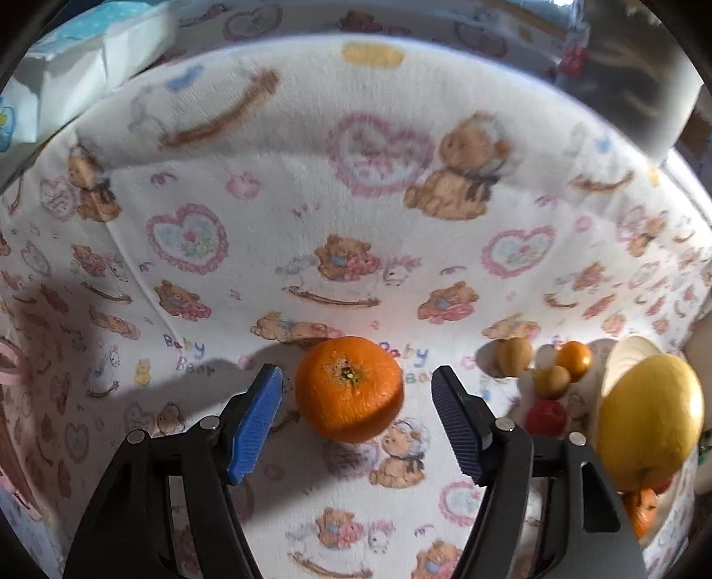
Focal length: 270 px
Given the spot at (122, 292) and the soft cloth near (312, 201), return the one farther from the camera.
The spot at (122, 292) lies farther out.
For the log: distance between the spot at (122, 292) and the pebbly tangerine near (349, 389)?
roughly 12.8 centimeters
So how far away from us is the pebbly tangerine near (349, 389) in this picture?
10.7 centimeters from the camera.
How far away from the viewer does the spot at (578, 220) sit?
Estimated at 8.1 centimeters.
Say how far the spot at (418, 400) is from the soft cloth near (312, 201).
About 11.9 centimeters.
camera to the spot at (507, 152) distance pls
Roughly 6.3 centimeters from the viewpoint.
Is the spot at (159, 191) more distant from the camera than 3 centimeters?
Yes.
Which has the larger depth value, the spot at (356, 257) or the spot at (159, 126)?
The spot at (356, 257) is more distant.
